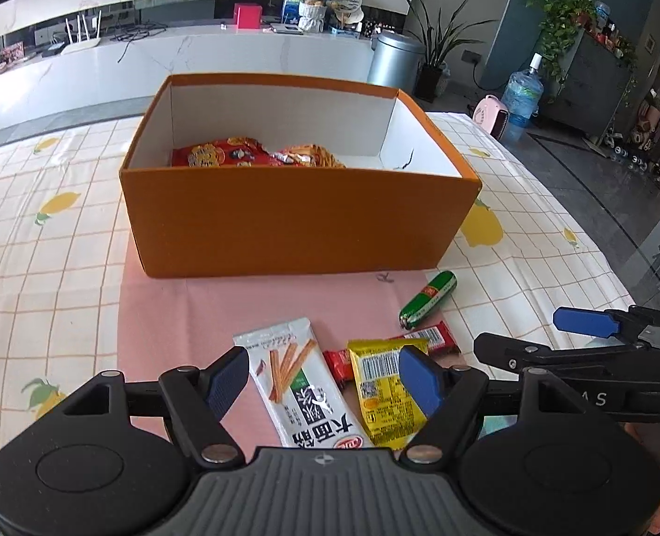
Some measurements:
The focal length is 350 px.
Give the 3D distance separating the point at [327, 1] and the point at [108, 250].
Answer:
181.4 centimeters
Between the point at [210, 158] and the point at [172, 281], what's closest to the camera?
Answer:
the point at [172, 281]
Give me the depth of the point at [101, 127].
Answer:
44.1 centimeters
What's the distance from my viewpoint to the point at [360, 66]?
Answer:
164.8 centimeters
